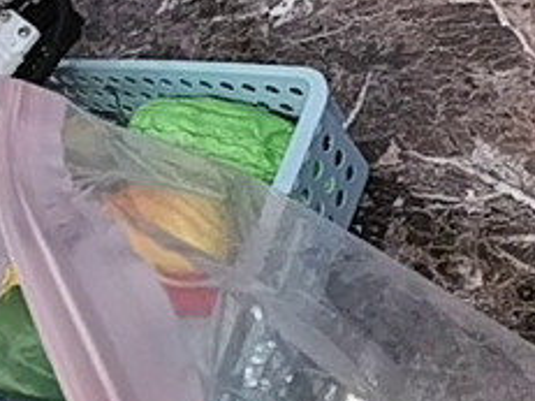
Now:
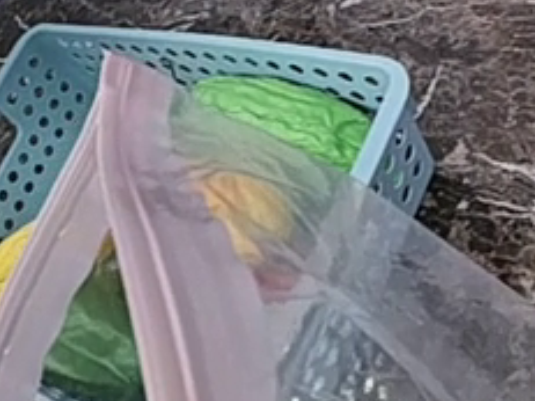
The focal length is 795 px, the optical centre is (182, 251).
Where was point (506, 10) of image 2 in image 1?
[429, 12]
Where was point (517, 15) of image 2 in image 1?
[440, 15]
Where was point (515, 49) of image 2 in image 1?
[440, 48]
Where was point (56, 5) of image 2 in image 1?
hidden
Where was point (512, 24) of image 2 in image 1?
[436, 24]
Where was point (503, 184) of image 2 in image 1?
[436, 177]
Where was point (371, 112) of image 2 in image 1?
[296, 120]
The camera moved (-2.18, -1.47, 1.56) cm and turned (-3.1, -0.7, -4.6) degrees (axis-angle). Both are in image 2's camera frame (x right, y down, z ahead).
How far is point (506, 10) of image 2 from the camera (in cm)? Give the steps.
In image 1: (429, 12)
Lens distortion: too large to triangulate
Estimated depth ≈ 41.5 cm
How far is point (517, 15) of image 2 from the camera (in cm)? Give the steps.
In image 1: (440, 15)
Lens distortion: too large to triangulate
Estimated depth ≈ 41.0 cm
